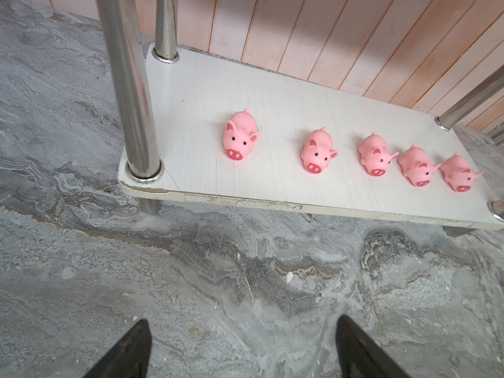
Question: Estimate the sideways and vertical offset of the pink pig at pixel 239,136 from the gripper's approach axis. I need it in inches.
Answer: 0.2 left, then 1.5 up

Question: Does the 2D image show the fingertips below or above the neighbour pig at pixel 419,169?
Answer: below

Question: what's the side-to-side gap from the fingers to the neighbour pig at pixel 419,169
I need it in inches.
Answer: 8.3 right

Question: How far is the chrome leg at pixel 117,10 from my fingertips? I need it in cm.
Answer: 13.1

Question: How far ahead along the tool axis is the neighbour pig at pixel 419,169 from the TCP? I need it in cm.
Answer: 19.8

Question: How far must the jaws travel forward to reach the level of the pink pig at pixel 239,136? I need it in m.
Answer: 0.150

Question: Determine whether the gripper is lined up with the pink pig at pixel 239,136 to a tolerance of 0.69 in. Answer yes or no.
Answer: no

